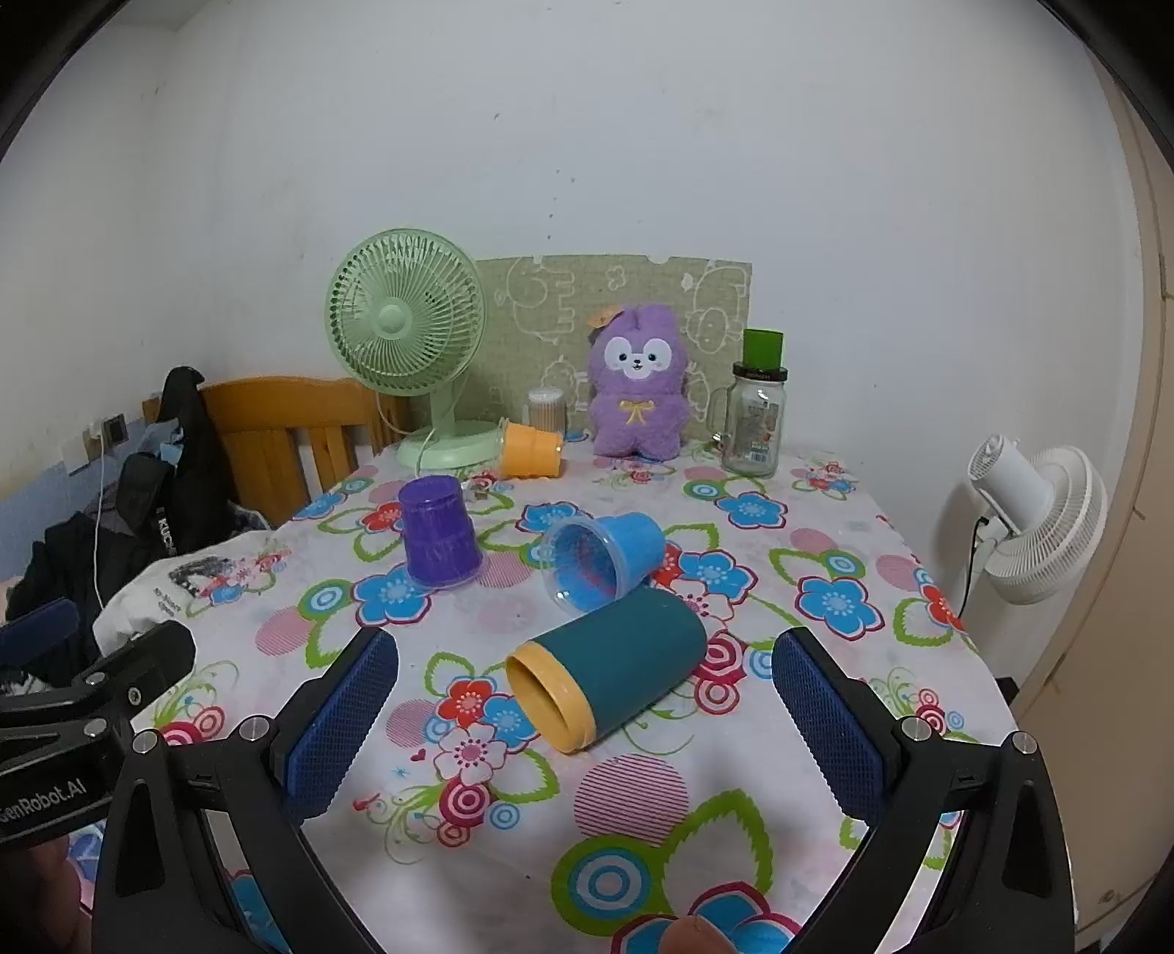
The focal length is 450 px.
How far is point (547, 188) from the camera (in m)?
0.56
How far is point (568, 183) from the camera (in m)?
0.55
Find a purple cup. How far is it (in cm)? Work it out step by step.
Pixel: (439, 533)
Edge pixels: (419, 477), (452, 587)
Size in the image = sqrt((452 - 419)^2 + (587 - 477)^2) = 115 px
Real size: about 9.4 cm
Depth = focal length * real size / size in the image = 450 * 9.4 / 115 = 36.8 cm
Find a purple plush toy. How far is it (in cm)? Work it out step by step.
Pixel: (639, 386)
Edge pixels: (592, 383), (685, 383)
Size in the image = 685 - 592 = 93 px
Real size: about 12.8 cm
Depth = focal length * real size / size in the image = 450 * 12.8 / 93 = 61.9 cm
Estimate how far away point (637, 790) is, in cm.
19.9
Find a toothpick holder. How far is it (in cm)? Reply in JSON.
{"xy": [547, 408], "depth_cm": 66.2}
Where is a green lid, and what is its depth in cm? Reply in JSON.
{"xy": [763, 350], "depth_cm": 49.6}
